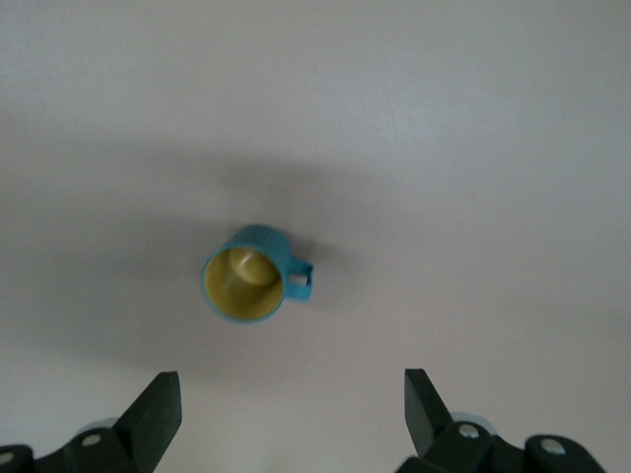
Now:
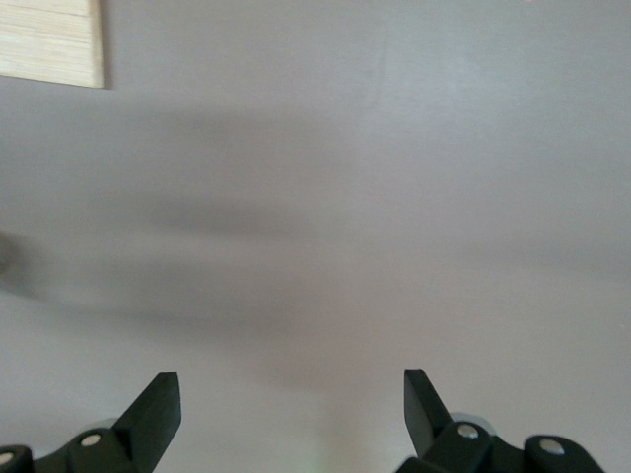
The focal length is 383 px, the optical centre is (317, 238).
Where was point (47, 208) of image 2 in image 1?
out of view
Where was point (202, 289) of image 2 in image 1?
[2, 254]
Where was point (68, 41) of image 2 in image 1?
out of view
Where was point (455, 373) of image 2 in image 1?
[260, 371]
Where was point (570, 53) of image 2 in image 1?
[342, 44]
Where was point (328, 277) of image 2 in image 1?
[125, 253]
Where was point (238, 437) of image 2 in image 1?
[43, 422]
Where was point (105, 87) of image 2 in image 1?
out of view
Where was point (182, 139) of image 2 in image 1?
out of view
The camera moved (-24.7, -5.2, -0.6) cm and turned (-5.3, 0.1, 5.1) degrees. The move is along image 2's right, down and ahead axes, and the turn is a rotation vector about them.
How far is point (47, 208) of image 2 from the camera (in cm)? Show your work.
In image 1: out of view, so can't triangulate
Depth by eye ≈ 44.4 cm
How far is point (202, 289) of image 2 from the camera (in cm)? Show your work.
In image 1: (2, 254)
Lens distortion: small
Without the rotation = (2, 254) rotated by (5.3, -0.1, -5.1) degrees = (3, 247)
Disparity in x = 3 - 202 = -199 px
Pixels from centre = 3 - 317 = -314 px
Depth = (focal length * move right - pixels from centre * move ahead) / disparity = (383 * (-24.7) - (-314) * (-0.6)) / (-199) = (-9460.1 - 188.4) / (-199) = -9648.5 / (-199) = 48.5 cm
